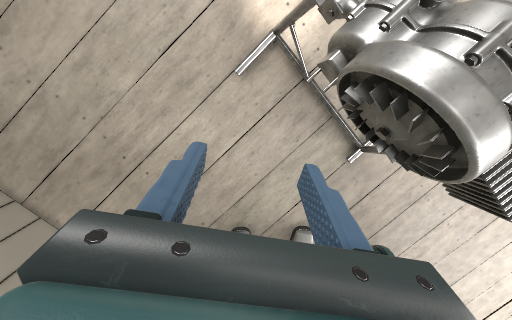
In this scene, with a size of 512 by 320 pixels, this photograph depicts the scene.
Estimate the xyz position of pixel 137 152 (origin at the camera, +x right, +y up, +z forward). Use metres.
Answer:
(-0.425, 0.027, 0.771)

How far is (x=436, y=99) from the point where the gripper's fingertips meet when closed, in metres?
0.218

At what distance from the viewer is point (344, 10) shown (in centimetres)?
41.3

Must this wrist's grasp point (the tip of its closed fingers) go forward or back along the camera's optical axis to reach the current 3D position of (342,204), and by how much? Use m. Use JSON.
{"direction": "back", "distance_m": 0.038}

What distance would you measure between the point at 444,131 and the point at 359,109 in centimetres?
15.6

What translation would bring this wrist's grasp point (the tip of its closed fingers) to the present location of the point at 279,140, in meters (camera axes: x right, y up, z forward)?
(0.089, 0.077, 0.654)

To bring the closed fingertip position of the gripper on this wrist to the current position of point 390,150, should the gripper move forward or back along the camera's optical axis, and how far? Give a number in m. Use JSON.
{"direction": "forward", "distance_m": 0.245}

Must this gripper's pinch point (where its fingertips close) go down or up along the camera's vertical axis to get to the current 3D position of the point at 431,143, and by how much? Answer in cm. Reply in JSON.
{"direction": "up", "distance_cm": 2.7}

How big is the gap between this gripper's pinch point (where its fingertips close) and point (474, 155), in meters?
0.261

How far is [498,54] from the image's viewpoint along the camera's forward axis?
250 millimetres

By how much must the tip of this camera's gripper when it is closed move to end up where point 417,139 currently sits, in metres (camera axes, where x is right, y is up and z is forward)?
(0.238, 0.034, 0.163)

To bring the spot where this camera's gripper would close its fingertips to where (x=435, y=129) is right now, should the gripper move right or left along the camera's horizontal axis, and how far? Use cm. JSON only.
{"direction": "right", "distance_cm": 22.7}

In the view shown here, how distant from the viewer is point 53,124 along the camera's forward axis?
28.40 inches

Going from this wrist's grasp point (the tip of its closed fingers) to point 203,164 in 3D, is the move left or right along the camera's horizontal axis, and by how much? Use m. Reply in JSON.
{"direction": "left", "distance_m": 0.034}

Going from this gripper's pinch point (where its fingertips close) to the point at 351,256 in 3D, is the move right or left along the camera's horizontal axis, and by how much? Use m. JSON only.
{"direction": "right", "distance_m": 0.031}

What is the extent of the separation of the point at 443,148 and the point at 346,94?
16.3 centimetres

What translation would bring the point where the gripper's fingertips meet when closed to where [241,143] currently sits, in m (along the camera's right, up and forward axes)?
(-0.053, 0.065, 0.644)

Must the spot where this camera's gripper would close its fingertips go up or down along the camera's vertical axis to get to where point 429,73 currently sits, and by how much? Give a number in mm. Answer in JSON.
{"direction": "up", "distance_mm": 98}

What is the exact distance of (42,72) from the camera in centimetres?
67.9

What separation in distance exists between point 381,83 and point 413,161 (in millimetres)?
157
